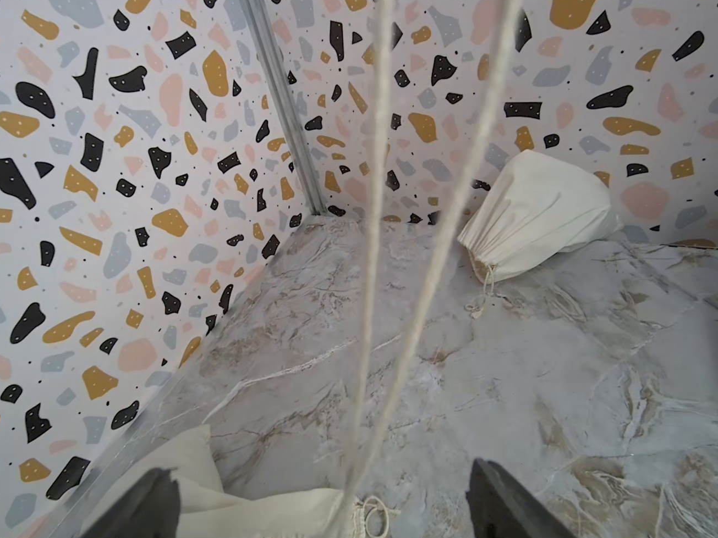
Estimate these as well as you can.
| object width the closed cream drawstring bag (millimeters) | 144 |
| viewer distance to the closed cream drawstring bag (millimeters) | 506 |
